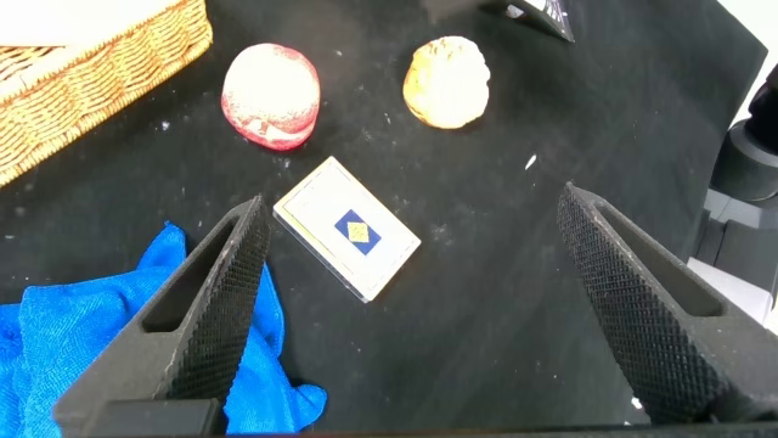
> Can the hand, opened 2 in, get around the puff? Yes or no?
no
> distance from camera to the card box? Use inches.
roughly 11.4 in
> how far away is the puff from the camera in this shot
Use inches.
roughly 13.1 in
